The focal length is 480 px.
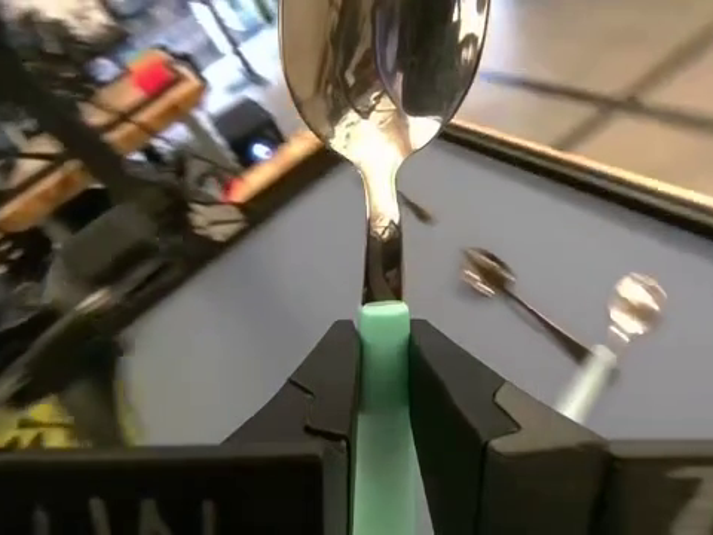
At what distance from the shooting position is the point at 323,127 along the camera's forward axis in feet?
0.330

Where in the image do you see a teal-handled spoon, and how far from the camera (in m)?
(383, 177), 0.102 m

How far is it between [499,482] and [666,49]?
251.3cm

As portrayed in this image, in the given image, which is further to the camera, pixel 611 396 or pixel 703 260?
pixel 703 260

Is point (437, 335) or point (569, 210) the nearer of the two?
point (437, 335)

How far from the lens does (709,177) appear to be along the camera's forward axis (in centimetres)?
149.6

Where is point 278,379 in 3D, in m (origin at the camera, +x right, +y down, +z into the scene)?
(-0.079, 0.114, 0.490)

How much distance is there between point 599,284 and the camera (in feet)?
1.323

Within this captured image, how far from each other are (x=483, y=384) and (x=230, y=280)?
2.012 feet

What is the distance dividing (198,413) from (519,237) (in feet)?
1.231

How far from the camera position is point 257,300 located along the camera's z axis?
1.963 feet

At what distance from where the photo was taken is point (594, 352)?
364 mm

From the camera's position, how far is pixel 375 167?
4.01 inches

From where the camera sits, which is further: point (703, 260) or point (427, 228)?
point (427, 228)

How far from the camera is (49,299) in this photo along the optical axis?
0.658 feet

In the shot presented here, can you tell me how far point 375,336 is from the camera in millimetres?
97

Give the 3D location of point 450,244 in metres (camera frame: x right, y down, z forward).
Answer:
(0.100, -0.024, 0.514)

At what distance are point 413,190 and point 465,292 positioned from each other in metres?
0.195
